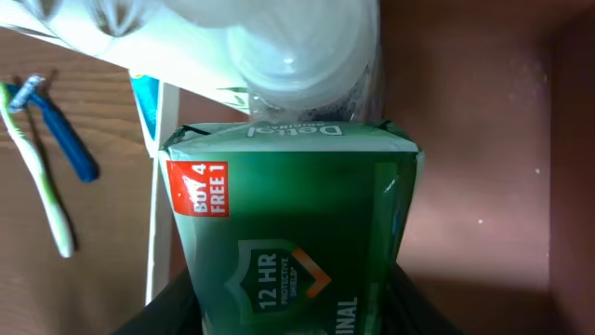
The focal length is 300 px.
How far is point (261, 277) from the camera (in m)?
0.067
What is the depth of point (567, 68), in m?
0.159
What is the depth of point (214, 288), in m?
0.067
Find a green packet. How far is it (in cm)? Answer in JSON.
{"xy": [290, 192], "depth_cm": 6.1}
